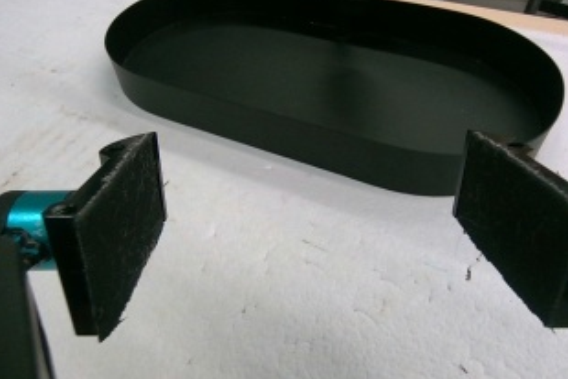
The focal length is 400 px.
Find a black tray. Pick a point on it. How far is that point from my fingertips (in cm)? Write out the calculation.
Where the fingertips would meet: pixel (309, 200), depth ~ 11.2 cm
Black tray: pixel (363, 101), depth ~ 26.1 cm
Forward = object depth - fingertip depth = 26.1 - 11.2 = 14.9 cm
Right of the fingertips ~ 4.7 cm
Down from the fingertips ~ -5.6 cm
Straight-line distance = sqrt(forward**2 + right**2 + down**2) = sqrt(14.9**2 + 4.7**2 + (-5.6)**2) = 16.6 cm
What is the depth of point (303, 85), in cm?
27.5
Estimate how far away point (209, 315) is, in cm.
16.2
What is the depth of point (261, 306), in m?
0.17
